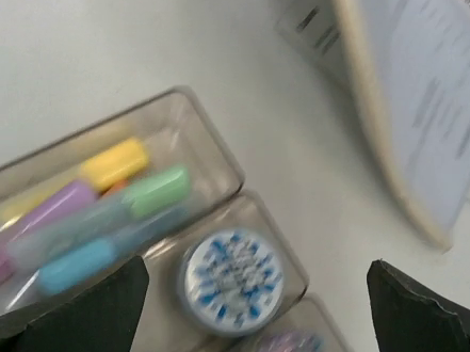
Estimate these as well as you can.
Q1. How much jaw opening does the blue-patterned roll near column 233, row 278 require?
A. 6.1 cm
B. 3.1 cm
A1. A. 6.1 cm

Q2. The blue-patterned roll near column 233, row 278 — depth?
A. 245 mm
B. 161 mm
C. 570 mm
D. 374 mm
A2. A. 245 mm

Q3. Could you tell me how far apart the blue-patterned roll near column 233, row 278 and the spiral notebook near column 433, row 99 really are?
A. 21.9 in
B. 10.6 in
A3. B. 10.6 in

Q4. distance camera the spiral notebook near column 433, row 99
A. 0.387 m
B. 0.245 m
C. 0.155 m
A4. A. 0.387 m

